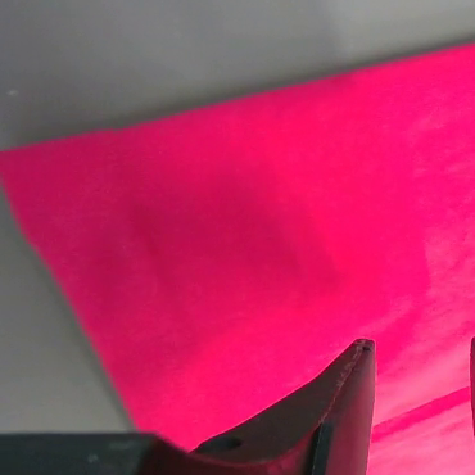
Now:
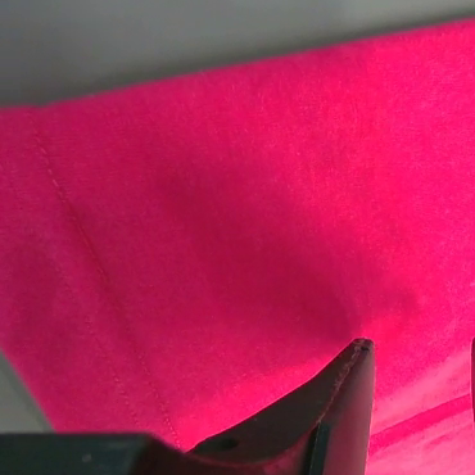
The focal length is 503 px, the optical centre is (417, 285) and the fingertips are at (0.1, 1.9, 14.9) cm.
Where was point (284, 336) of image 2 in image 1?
[307, 323]
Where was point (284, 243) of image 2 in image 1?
[307, 241]
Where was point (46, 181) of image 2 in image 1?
[122, 187]
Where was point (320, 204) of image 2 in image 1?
[338, 206]
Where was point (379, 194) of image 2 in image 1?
[388, 197]
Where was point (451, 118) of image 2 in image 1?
[449, 130]
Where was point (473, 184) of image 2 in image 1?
[472, 187]
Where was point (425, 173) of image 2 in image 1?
[428, 178]
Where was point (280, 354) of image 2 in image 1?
[305, 339]
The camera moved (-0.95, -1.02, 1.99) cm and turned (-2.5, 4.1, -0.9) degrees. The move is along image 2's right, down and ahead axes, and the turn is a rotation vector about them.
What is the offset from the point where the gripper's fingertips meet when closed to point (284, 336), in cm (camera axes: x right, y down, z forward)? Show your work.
Same point in image 1: (307, 323)
Lens distortion: small
With the camera's turn undone = (307, 323) rotated by (2.5, -4.1, 0.9) degrees = (268, 299)
Parallax in y = 299 - 336 = -37 px
Pixels from centre = 299 - 285 = 14 px
Depth = (focal length * move down - pixels from centre * move ahead) / parallax = (503 * (-1.02) - 14 * 1.99) / (-37) = (-513.06 - 27.86) / (-37) = -540.92 / (-37) = 14.6 cm
Right of the camera = (x - centre x) * depth / focal length = (284 - 417) * 14.6 / 503 = -3.9 cm
Down from the camera = (y - centre y) * depth / focal length = (336 - 285) * 14.6 / 503 = 1.5 cm
From the fingertips = (right, down, depth) - fingertips = (-3.9, 1.5, 14.6) - (0.1, 1.9, 14.9) = (-4.0, -0.4, -0.3) cm
Is that point where the fingertips would close? maybe
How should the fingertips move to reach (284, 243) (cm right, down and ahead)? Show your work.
Same point in image 1: (307, 241)
Lens distortion: small
With the camera's turn undone = (307, 241) rotated by (2.5, -4.1, 0.9) degrees = (269, 216)
Parallax in y = 216 - 243 = -27 px
Pixels from centre = 216 - 285 = -69 px
Depth = (focal length * move down - pixels from centre * move ahead) / parallax = (503 * (-1.02) - (-69) * 1.99) / (-27) = (-513.06 - (-137.31)) / (-27) = -375.75 / (-27) = 13.9 cm
Right of the camera = (x - centre x) * depth / focal length = (284 - 417) * 13.9 / 503 = -3.7 cm
Down from the camera = (y - centre y) * depth / focal length = (243 - 285) * 13.9 / 503 = -1.2 cm
From the fingertips = (right, down, depth) - fingertips = (-3.7, -1.2, 13.9) - (0.1, 1.9, 14.9) = (-3.8, -3.1, -1.0) cm
Is that point where the fingertips would close? no
